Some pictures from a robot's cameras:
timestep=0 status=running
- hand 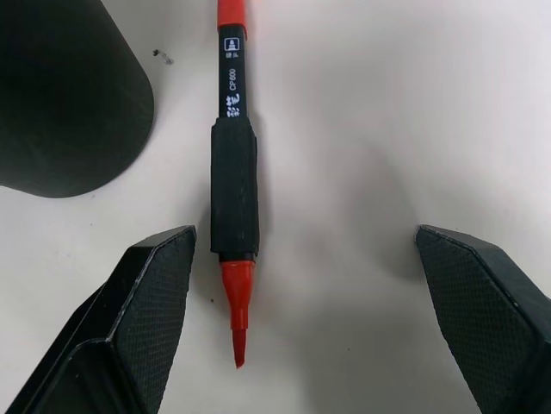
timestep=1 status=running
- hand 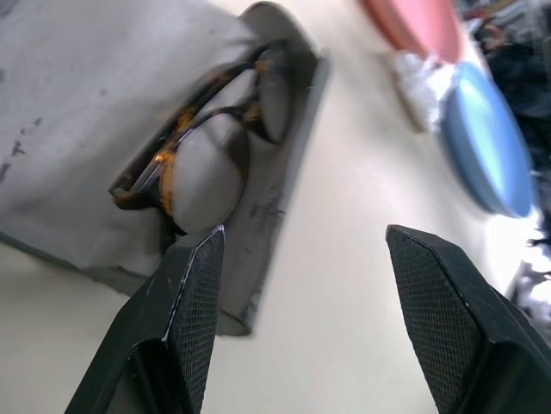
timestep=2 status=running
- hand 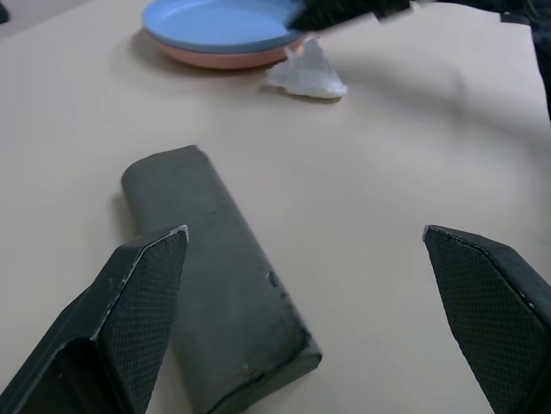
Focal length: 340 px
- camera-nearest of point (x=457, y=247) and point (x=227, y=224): point (x=457, y=247)
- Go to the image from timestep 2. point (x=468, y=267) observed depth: 3.1 inches
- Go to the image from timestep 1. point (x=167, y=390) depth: 2.4 inches
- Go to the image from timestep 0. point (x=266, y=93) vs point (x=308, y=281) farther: point (x=266, y=93)
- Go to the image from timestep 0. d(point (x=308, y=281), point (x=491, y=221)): 2.4 inches
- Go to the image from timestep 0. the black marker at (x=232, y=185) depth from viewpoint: 4.3 inches
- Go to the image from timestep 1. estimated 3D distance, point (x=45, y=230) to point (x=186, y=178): 2.1 inches
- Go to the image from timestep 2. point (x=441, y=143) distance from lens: 11.5 inches
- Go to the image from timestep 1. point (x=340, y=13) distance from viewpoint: 12.1 inches
